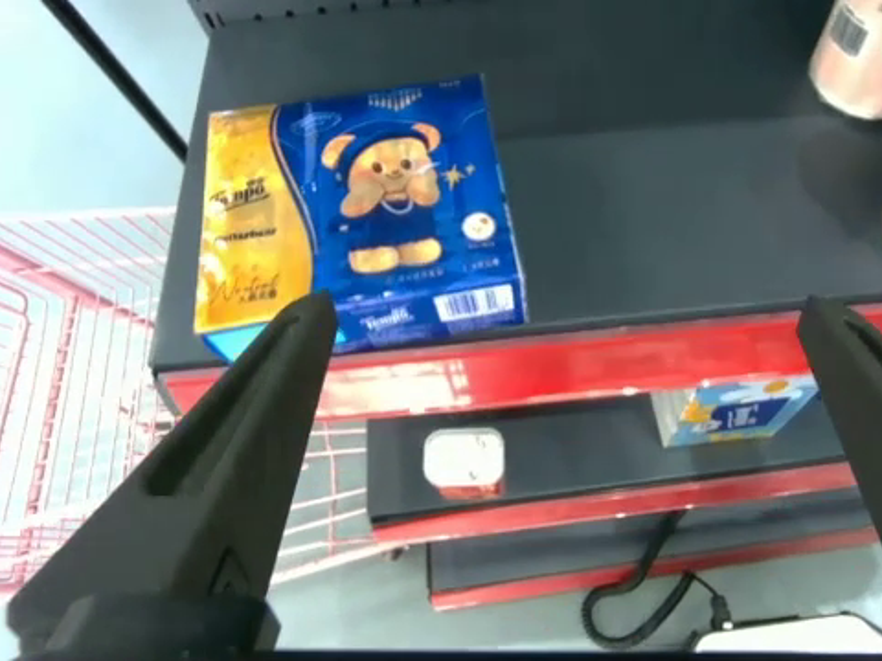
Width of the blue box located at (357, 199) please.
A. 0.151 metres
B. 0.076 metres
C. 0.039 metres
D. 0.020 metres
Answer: A. 0.151 metres
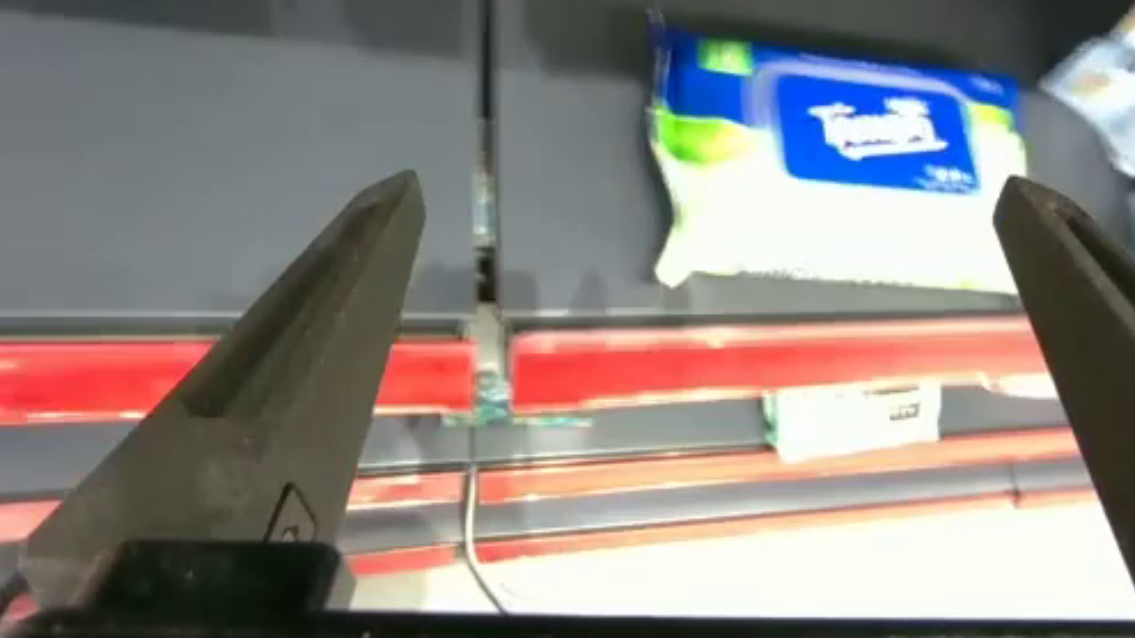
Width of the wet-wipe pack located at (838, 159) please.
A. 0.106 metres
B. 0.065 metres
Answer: A. 0.106 metres
